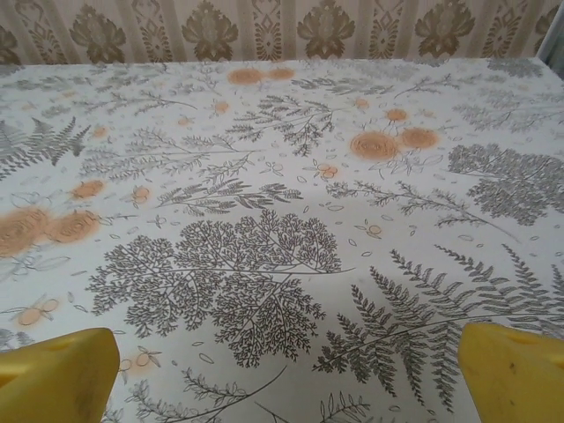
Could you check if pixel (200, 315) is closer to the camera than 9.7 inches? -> yes
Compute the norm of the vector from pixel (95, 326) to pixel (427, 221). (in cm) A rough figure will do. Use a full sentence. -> Measured in 3D, the distance from pixel (95, 326) to pixel (427, 221) is 22 centimetres.
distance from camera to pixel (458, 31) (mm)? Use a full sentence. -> Pixel (458, 31) is at a depth of 411 millimetres.
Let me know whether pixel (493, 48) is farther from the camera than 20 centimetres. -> yes
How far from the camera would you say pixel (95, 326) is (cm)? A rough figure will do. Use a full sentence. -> From the viewpoint of this photo, pixel (95, 326) is 19 centimetres away.
